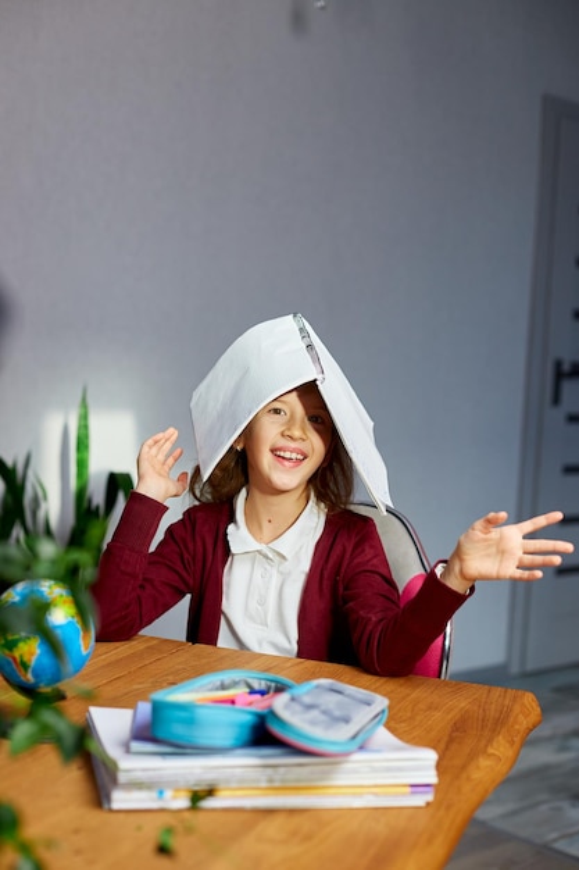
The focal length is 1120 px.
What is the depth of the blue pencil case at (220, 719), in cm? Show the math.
Opposite edges: (161, 690), (289, 689)
Real size ≈ 12.0 cm
Apparent size = sqrt((289 - 161)^2 + (690 - 689)^2) = 128 px
Depth = focal length * real size / apparent size = 1120 * 12.0 / 128 = 105.0 cm
